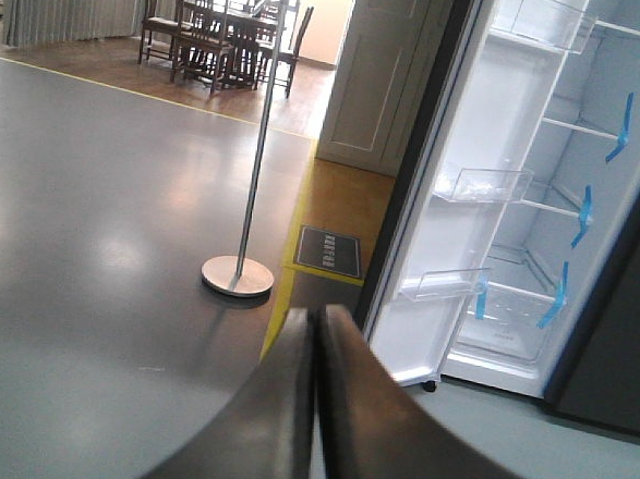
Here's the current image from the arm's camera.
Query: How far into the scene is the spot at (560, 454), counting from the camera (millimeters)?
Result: 1602 millimeters
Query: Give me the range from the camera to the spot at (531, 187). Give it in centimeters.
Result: 197 centimeters
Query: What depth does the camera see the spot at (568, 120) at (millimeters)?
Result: 1878 millimeters
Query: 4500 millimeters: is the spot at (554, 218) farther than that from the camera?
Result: Nope
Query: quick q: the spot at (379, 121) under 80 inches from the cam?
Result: Nope
